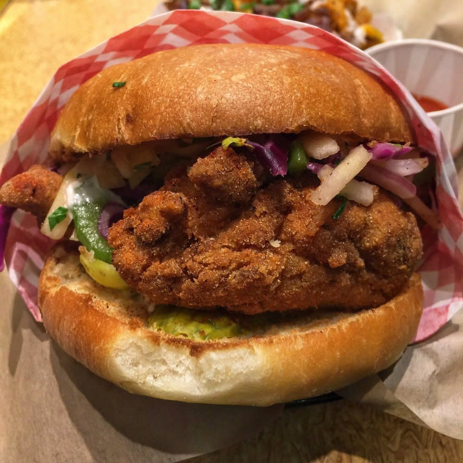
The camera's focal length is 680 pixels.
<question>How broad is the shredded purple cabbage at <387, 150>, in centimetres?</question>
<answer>Looks like 0.5 centimetres.</answer>
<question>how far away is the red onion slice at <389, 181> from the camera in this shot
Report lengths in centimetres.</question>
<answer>22.2 centimetres, roughly.</answer>
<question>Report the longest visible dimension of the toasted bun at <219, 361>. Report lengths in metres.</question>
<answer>0.104 metres or so.</answer>
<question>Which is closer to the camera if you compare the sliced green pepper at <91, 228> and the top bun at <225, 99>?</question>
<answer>It's the top bun.</answer>
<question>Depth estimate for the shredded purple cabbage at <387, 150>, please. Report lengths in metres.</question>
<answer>Approximately 0.213 metres.</answer>
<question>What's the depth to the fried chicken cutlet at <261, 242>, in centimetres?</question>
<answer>About 20.3 centimetres.</answer>
